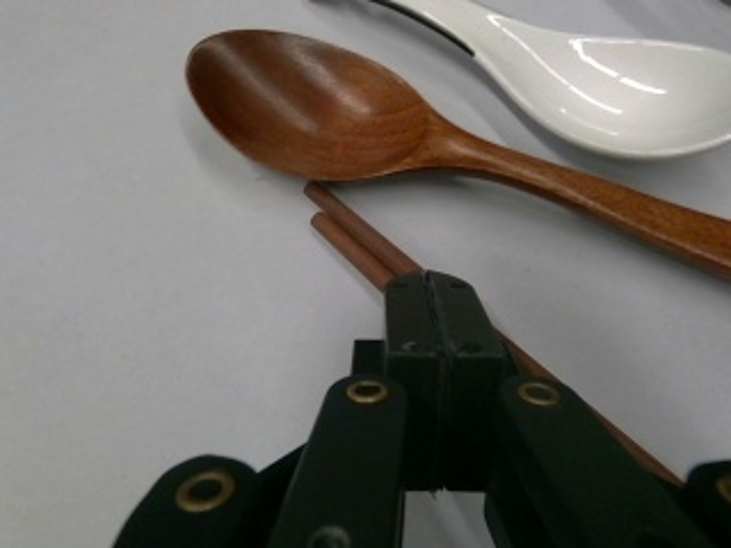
depth to the point at x=384, y=33 ... 15.4 cm
the point at x=170, y=313 z-depth ... 11.9 cm
the point at x=314, y=318 distance to camera ... 11.6 cm
distance from the point at x=709, y=110 to the point at x=165, y=227 ... 13.4 cm
